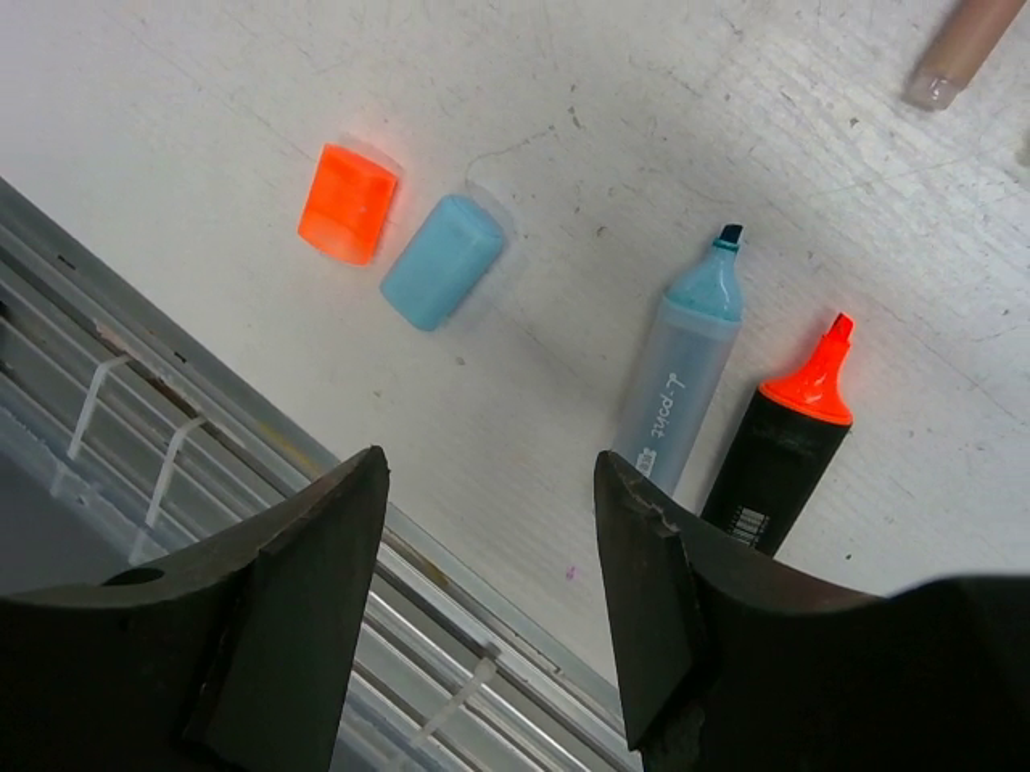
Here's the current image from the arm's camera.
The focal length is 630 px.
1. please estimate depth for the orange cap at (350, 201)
Estimated at 20.2 cm.
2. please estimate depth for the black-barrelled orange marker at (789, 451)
Estimated at 18.0 cm.
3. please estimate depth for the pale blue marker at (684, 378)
Estimated at 18.4 cm.
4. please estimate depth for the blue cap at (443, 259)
Estimated at 19.2 cm.
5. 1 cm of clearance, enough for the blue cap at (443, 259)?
no
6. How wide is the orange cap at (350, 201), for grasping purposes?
Just about 2.7 cm.
